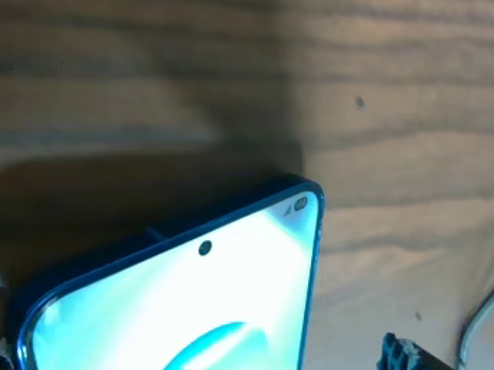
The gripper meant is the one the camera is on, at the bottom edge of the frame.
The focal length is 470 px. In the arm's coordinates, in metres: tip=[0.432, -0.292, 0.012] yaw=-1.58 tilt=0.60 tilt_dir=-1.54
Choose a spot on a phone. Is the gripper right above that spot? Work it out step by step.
Phone: pixel (160, 336)
Where the gripper would land: (183, 340)
Error right in the picture ≈ -0.005 m
Error up in the picture ≈ 0.004 m
Picture right, in the arm's axes = (cos(yaw), sin(yaw)) = (cos(-1.58), sin(-1.58)) = (-0.009, -1.000)
Picture up, in the arm's axes = (-sin(yaw), cos(yaw)) = (1.000, -0.009)
Move = error right × picture right + error up × picture up = -0.005 × (-0.009, -1.000) + 0.004 × (1.000, -0.009) = (0.004, 0.005) m
New position = tip + move = (0.432, -0.292) + (0.004, 0.005) = (0.436, -0.287) m
Length of the move = √(0.004² + 0.005²) = 0.006 m
Lined up (within 0.02 m)? 0.006 < 0.02, so yes
